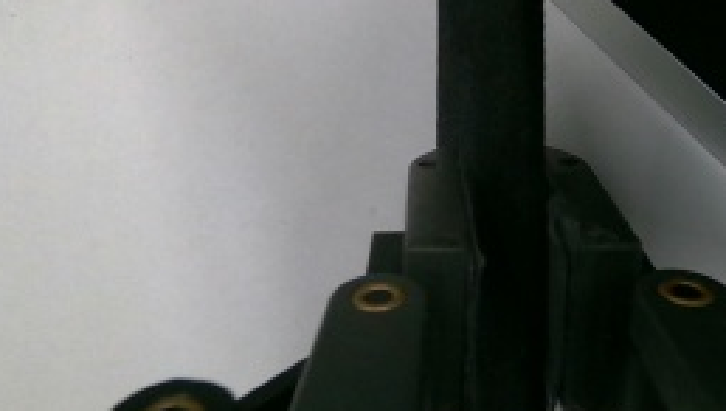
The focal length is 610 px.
Camera-to-point at (282, 88) range?
~172 mm

How far off is the point at (305, 133) from whoever took this picture?
~165 mm

What distance separates the point at (586, 12) from the camera?
~152 mm

Can you measure the point at (623, 370) to the point at (282, 88)?
~123 mm

Tell me which of the point at (623, 370) and the point at (555, 12) is more distant from the lens.
the point at (555, 12)

Estimate how far from the lens the point at (192, 223) is.
~161 mm

